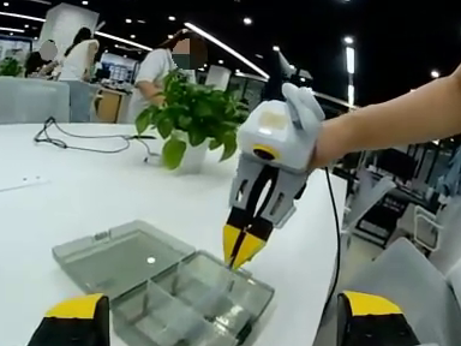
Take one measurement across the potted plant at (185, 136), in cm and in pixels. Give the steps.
True size ~ 26.6 cm
Endpoints: (172, 168), (206, 86)
Apparent size = sqrt((206 - 172)**2 + (168 - 86)**2) = 89 px
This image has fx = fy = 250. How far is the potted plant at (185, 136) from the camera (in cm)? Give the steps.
Depth = focal length * true size / apparent size = 250 * 26.6 / 89 = 74.7 cm
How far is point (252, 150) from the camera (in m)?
0.247
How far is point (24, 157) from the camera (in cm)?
52.3
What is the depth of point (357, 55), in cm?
370.2
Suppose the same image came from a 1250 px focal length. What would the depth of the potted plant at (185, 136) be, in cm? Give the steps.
Depth = focal length * true size / apparent size = 1250 * 26.6 / 89 = 373.6 cm
